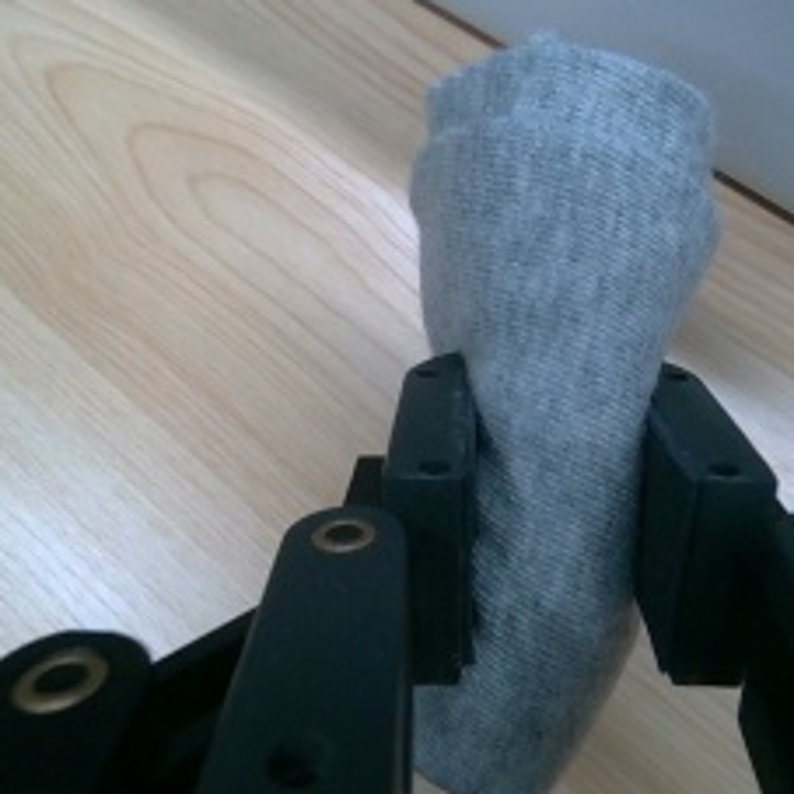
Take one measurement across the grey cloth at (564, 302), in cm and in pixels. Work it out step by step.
Real span ≈ 8.4 cm
Edges: (564, 43), (564, 767)
Span in the image = 767 - 43 = 724 px
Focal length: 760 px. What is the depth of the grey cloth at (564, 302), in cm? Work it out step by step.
Depth = focal length * real span / span in the image = 760 * 8.4 / 724 = 8.8 cm
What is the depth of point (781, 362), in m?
0.159
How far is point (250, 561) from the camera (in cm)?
14.5
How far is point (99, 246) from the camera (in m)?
0.168
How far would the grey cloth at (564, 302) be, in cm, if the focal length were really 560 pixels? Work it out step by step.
Depth = focal length * real span / span in the image = 560 * 8.4 / 724 = 6.5 cm
